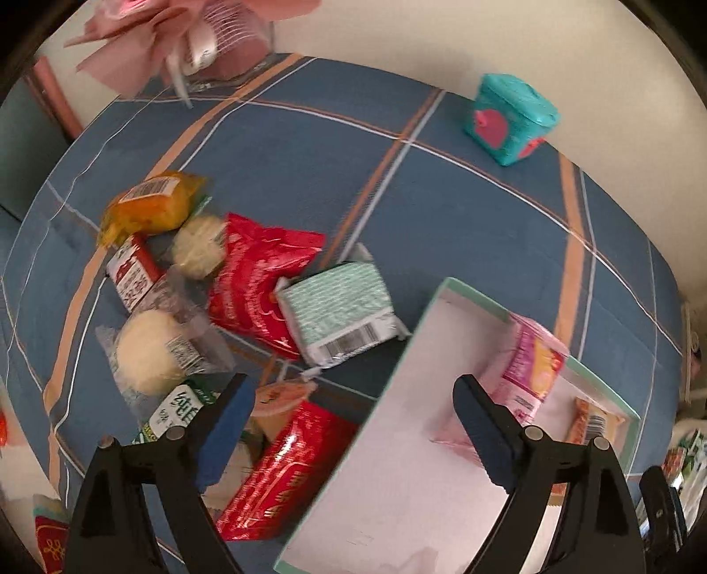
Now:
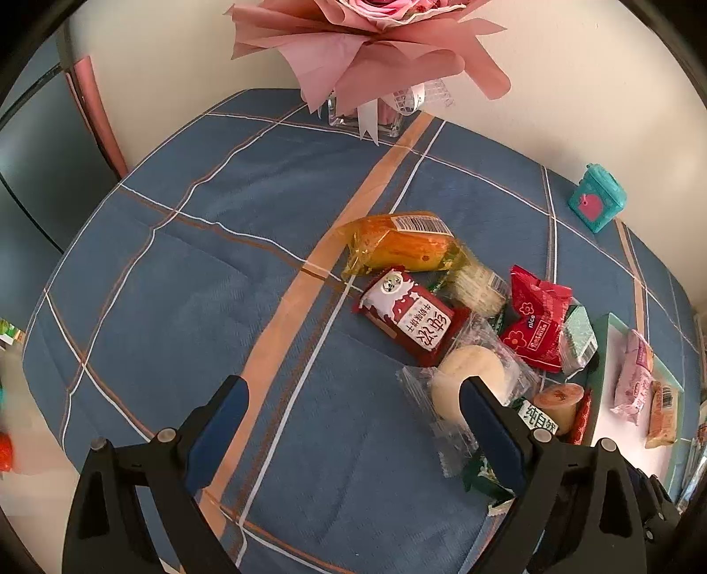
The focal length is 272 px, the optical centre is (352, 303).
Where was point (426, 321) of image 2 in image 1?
[133, 284]
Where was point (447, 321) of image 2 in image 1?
[148, 283]
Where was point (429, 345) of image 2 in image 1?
[129, 308]
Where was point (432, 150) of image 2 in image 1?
[265, 93]
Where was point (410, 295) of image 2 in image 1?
[130, 259]
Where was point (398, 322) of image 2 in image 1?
[117, 286]
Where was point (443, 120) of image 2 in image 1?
[312, 58]
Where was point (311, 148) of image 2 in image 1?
[154, 123]
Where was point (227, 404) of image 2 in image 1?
on the gripper
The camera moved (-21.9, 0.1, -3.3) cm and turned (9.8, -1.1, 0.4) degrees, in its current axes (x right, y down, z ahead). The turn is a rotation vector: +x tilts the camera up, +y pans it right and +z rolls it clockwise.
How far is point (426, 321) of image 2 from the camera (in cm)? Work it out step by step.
Same point in image 1: (133, 284)
Lens distortion: too large to triangulate
Depth ~ 19.4 cm
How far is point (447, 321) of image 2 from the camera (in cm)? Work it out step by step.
Same point in image 1: (148, 283)
Lens distortion: too large to triangulate
Depth ~ 19.4 cm
